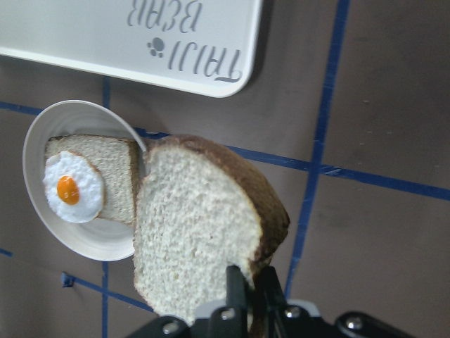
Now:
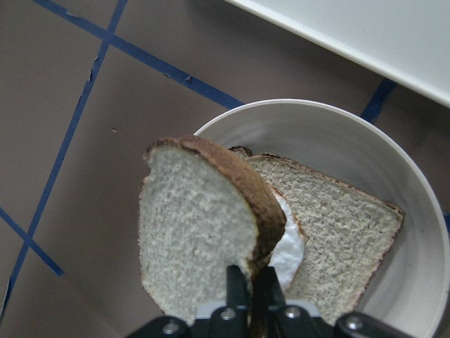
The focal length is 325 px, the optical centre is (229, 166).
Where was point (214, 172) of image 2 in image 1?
moved
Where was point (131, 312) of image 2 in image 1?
[54, 257]
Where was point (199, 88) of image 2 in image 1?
[26, 110]
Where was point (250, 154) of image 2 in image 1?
[61, 139]
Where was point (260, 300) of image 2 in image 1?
on the gripper
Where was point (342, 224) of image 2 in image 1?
[110, 158]
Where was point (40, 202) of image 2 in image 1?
out of view
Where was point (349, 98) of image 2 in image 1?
[94, 88]
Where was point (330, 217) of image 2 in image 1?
[104, 157]
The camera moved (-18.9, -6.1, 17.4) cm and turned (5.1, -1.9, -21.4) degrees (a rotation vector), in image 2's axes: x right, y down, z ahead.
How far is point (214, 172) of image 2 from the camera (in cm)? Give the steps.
Same point in image 1: it moved, so can't triangulate
Depth ≈ 14.2 cm
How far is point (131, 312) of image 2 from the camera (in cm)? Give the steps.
Same point in image 1: (54, 257)
Lens distortion: small
With the camera's turn undone = (54, 257) rotated by (-5.1, 1.9, 21.4) degrees = (38, 217)
Parallax in y = 217 - 312 = -95 px
Pixels from centre = 217 - 166 = 51 px
Depth = (focal length × move down - pixels from centre × move ahead) / parallax = (325 × (-6.1) - 51 × 17.4) / (-95) = (-1982.5 - 887.4) / (-95) = -2869.9 / (-95) = 30.2 cm
